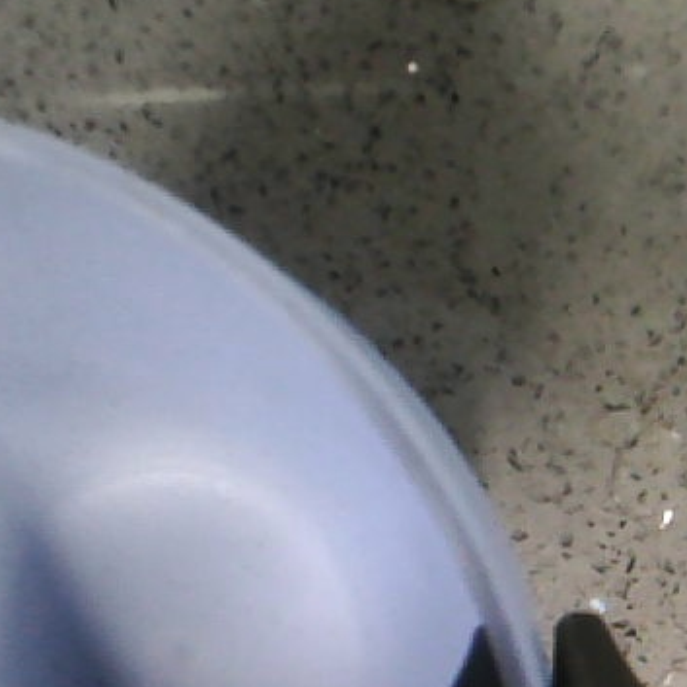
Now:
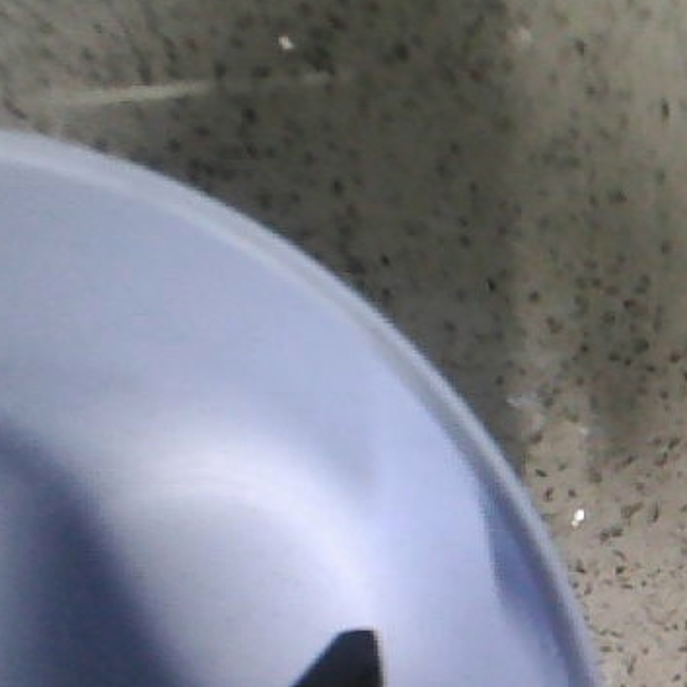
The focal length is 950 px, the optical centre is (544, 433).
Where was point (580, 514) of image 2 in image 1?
[668, 516]
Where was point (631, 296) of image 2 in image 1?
out of view
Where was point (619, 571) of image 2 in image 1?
out of view
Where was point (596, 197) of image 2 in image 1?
out of view
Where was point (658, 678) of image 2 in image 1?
out of view
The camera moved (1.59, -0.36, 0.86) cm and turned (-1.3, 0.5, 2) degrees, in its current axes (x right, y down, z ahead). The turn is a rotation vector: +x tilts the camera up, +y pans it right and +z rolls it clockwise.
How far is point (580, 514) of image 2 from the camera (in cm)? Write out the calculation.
Same point in image 1: (668, 516)
Lens distortion: small
Without the rotation = (668, 516) rotated by (1.3, -0.5, -2) degrees = (662, 490)
Parallax in x = 662 - 580 = 82 px
Pixels from centre = 662 - 544 = 118 px
Depth = (focal length * move right - pixels from centre * move ahead) / parallax = (950 * 1.59 - 118 * 0.86) / 82 = (1510.5 - 101.48) / 82 = 1409.02 / 82 = 17.2 cm
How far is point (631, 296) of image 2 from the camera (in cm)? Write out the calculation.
Same point in image 1: out of view, so can't triangulate
Depth by eye ≈ 16.5 cm
